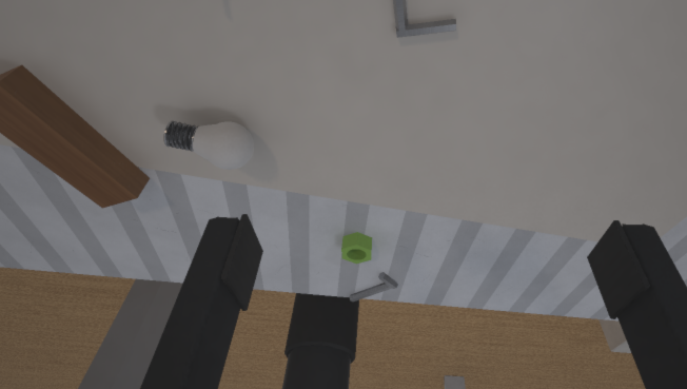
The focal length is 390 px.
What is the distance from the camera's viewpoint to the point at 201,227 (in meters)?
0.35

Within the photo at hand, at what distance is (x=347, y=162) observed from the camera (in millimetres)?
275

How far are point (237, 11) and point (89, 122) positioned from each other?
139mm

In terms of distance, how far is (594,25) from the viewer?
184mm

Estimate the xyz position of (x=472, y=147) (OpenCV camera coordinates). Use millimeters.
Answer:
(88, -32, 252)

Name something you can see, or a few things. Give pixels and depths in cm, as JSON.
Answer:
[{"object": "nut", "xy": [356, 242], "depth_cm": 32.7}, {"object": "bulb", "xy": [213, 142], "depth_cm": 23.9}, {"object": "block", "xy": [56, 136], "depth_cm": 25.5}]

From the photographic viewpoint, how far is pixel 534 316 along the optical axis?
226.2cm

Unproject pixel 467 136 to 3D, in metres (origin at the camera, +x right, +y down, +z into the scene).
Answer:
(0.082, -0.038, 0.246)

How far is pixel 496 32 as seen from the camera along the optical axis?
0.19 m

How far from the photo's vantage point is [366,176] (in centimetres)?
28.3

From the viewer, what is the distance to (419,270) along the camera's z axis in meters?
0.37

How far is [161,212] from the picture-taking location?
1.112 feet

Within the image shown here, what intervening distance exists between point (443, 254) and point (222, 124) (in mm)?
220
